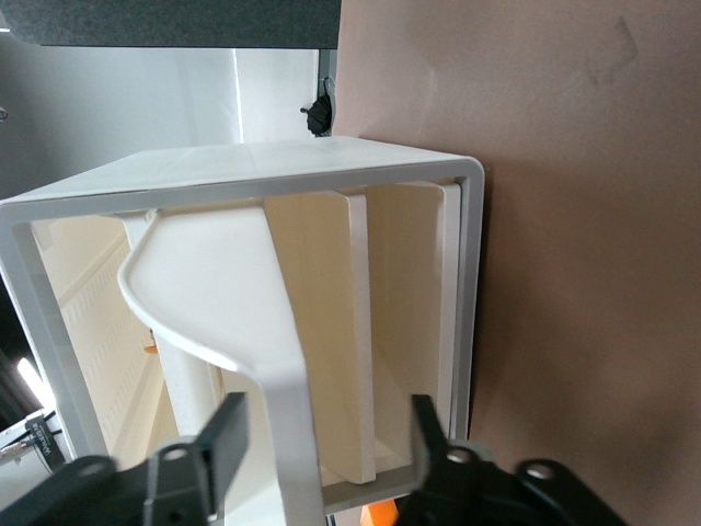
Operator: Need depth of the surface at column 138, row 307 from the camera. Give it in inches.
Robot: Depth: 5.4 inches.
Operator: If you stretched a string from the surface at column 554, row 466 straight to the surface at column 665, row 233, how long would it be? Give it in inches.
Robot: About 4.7 inches.
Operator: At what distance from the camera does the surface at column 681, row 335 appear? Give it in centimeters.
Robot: That's 17.1 centimeters.
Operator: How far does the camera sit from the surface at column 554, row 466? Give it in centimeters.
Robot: About 10.7 centimeters from the camera.
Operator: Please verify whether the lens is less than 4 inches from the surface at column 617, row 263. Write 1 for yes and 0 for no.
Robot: 0
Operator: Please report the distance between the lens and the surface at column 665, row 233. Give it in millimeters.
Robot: I'd say 173 millimeters.
